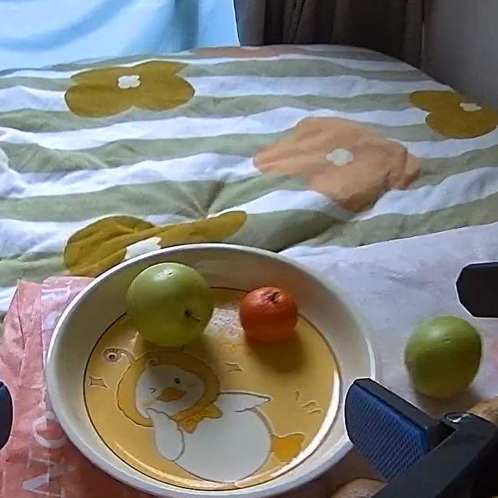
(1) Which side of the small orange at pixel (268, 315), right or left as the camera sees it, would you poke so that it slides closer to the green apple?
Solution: right
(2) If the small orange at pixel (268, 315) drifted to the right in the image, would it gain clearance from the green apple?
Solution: yes
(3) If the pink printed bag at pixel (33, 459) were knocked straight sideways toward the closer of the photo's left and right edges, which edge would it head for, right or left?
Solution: left
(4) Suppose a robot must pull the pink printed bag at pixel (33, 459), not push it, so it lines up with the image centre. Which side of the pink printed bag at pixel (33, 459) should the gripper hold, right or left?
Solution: right
